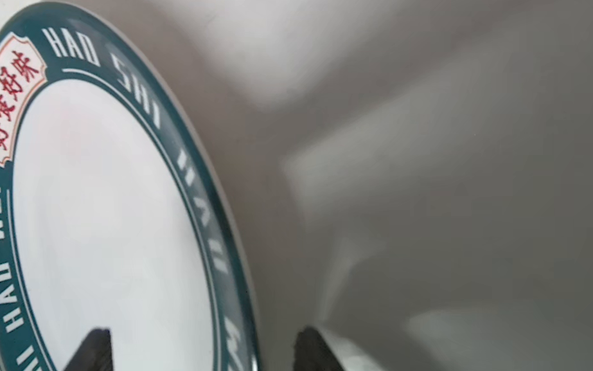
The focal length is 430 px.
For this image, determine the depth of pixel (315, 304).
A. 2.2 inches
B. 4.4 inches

B. 4.4 inches

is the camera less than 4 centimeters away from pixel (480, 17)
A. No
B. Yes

A. No

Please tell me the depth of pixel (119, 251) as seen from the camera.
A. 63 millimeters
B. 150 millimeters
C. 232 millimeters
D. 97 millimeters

B. 150 millimeters

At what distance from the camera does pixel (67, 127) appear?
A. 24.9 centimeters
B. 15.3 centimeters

B. 15.3 centimeters

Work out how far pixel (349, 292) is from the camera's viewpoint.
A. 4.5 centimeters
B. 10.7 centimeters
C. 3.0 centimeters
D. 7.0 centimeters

B. 10.7 centimeters

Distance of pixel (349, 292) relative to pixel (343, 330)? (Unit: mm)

9 millimeters.

